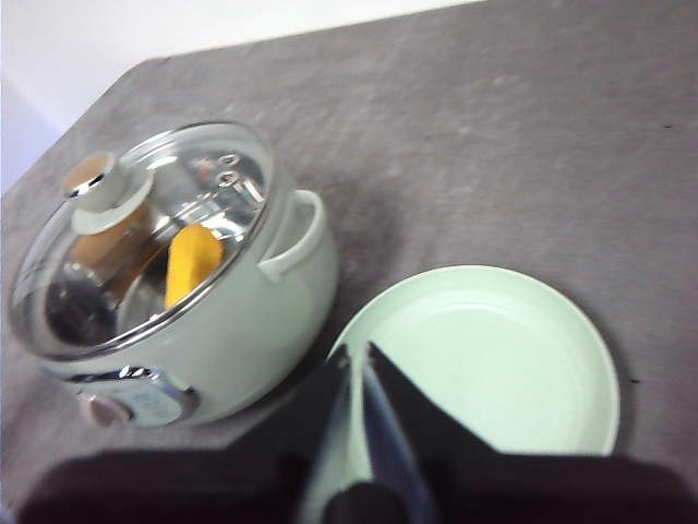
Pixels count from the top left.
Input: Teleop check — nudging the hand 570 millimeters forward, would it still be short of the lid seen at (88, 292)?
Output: No
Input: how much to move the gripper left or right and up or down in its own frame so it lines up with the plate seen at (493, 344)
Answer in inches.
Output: Right: 3.9 inches, down: 4.5 inches
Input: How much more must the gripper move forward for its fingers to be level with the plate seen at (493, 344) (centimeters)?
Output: 19.8 centimeters
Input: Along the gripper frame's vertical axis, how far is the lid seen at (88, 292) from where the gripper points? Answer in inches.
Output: Down: 4.2 inches
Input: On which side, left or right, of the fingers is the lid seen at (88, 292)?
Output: Left
